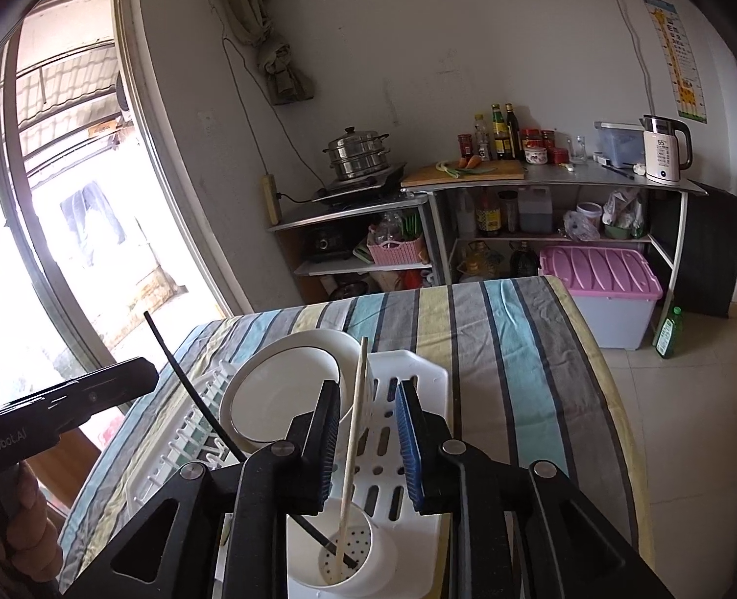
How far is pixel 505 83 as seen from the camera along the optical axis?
97.0 centimetres

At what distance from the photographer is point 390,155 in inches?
54.31

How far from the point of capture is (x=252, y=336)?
0.51m

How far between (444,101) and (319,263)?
3.248 feet

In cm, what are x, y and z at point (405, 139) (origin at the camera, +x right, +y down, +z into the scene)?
(18.1, -77.8, 131.1)

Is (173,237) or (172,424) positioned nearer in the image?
(172,424)

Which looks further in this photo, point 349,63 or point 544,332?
point 349,63

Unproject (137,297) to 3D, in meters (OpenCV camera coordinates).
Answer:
(-2.739, -0.069, 2.826)

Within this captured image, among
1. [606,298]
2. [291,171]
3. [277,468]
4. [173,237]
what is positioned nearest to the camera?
[277,468]

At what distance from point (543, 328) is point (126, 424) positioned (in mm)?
694

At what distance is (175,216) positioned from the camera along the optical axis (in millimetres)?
1026

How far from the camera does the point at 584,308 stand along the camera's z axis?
0.93 meters

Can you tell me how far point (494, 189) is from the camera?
1206 millimetres

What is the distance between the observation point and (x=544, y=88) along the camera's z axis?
35.50 inches

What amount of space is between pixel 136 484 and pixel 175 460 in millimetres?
84

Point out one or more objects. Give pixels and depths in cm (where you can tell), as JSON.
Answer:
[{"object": "wooden chopstick", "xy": [352, 442]}, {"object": "black chopstick", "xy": [190, 387], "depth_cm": 16.7}, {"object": "white black-rimmed bowl", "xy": [279, 393], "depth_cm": 29.4}, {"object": "white dish rack", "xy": [416, 378]}, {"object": "striped tablecloth", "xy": [514, 339], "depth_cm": 33.1}, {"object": "pink-lidded bin", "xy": [607, 290], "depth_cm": 85.2}]

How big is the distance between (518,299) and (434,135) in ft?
3.81

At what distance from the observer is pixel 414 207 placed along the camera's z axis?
112.0 centimetres
